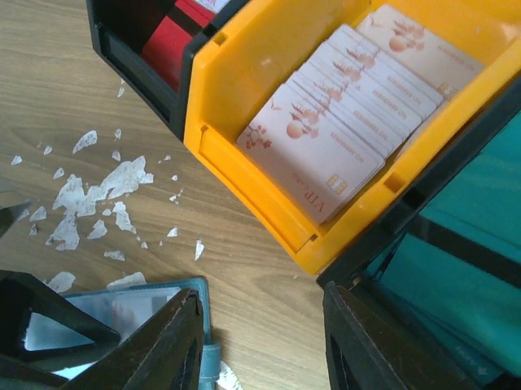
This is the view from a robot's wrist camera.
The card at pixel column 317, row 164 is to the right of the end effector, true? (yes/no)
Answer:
Yes
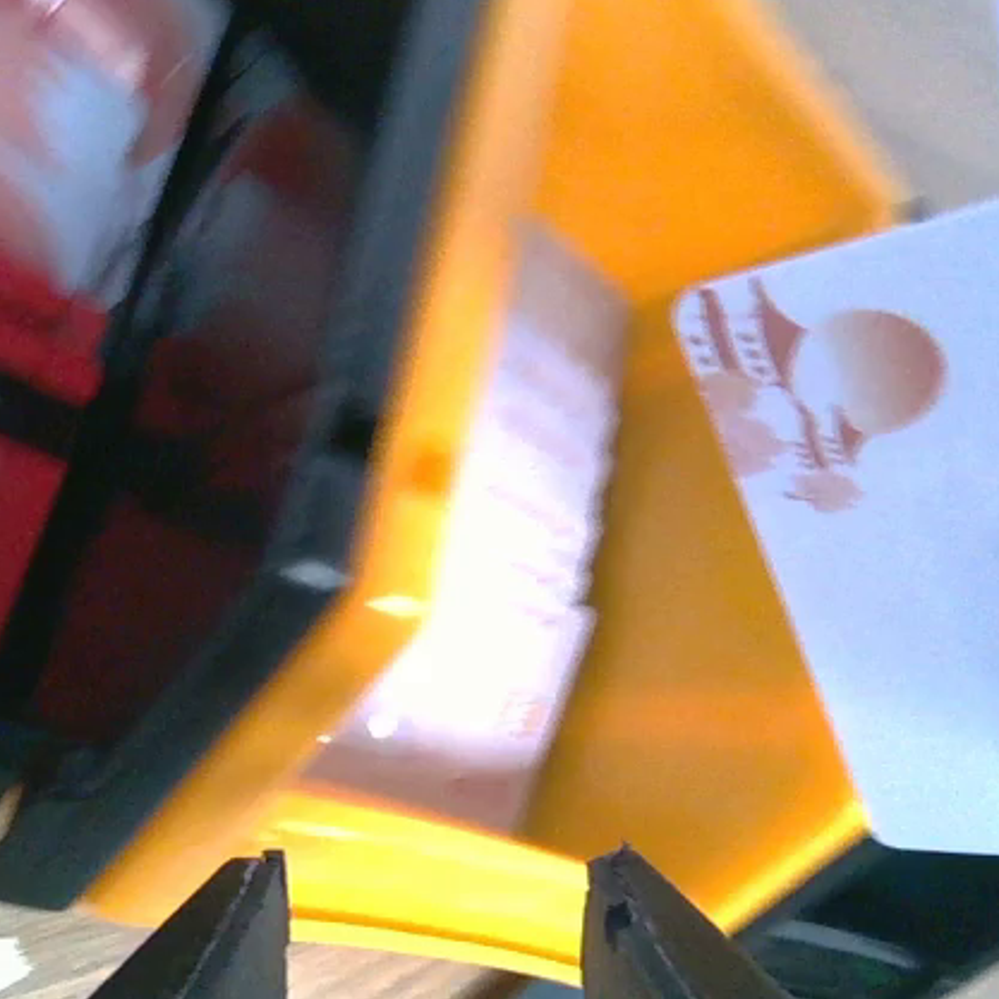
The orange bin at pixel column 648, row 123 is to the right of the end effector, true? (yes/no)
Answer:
Yes
